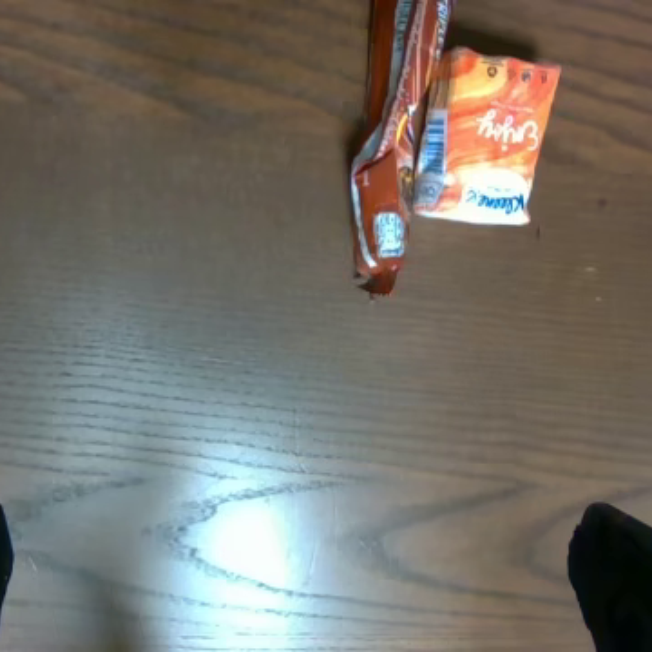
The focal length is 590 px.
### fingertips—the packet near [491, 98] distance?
Approximately 9.0 in.

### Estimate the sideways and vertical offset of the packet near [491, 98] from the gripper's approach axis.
Right by 3.5 in and up by 1.9 in.

